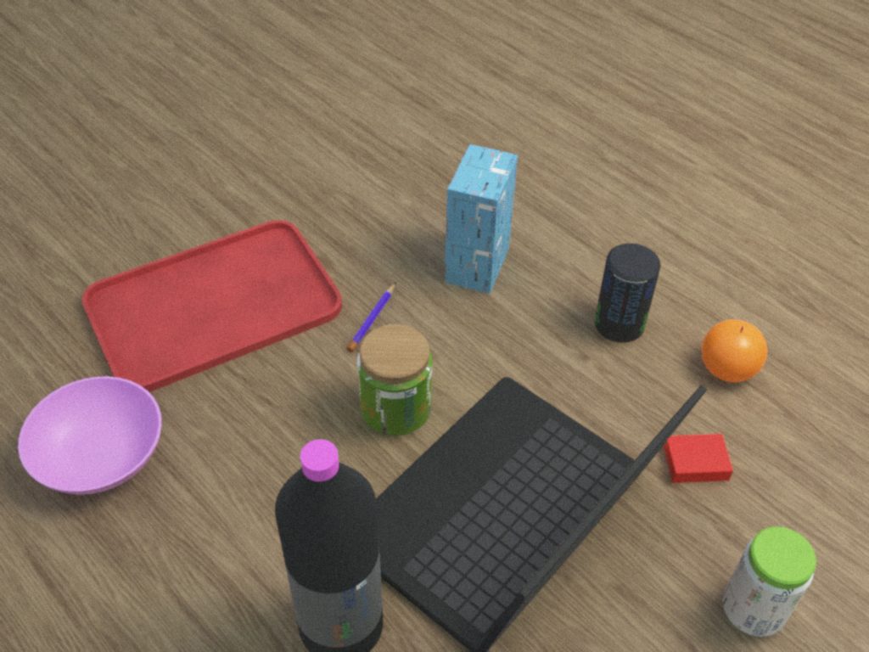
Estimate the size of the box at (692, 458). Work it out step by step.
True size ≈ 7.2 cm
Edge pixels: (666, 459), (728, 457)
Size in pixels = sqrt((728 - 666)^2 + (459 - 457)^2) = 62 px
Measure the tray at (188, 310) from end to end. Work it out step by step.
True size ≈ 30.7 cm
Edge pixels: (100, 345), (318, 260)
Size in pixels = sqrt((318 - 100)^2 + (345 - 260)^2) = 234 px
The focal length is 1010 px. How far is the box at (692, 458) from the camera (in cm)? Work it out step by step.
Distance = focal length * true size / size in pixels = 1010 * 7.2 / 62 = 117.3 cm
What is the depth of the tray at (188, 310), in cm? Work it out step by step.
Distance = focal length * true size / size in pixels = 1010 * 30.7 / 234 = 132.5 cm
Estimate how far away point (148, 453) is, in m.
1.132
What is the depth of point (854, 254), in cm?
142.2
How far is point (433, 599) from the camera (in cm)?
105.9
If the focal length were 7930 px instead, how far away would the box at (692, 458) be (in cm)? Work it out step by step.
Distance = focal length * true size / size in pixels = 7930 * 7.2 / 62 = 920.9 cm
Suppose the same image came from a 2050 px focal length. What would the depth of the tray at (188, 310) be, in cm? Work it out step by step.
Distance = focal length * true size / size in pixels = 2050 * 30.7 / 234 = 269.0 cm
